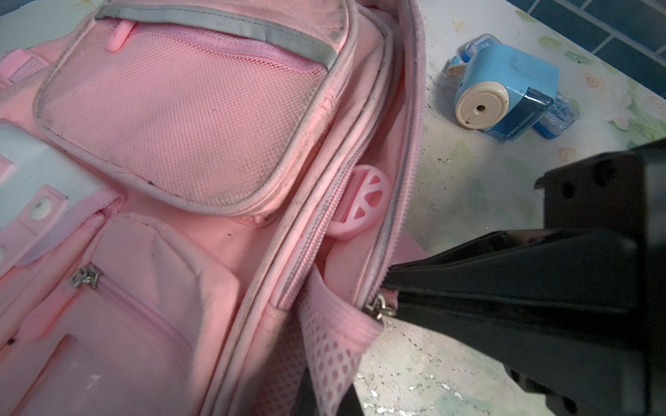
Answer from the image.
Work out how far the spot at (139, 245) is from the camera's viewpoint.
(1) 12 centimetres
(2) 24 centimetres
1
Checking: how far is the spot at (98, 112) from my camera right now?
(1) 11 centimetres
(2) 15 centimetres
2
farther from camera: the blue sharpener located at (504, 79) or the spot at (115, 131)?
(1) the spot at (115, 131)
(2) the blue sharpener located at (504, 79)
2
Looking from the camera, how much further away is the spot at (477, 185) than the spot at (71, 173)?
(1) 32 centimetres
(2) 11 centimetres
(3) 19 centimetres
2
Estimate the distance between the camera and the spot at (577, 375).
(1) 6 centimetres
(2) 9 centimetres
1
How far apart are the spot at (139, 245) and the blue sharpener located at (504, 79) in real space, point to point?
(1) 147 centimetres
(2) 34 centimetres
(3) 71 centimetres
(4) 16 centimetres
2
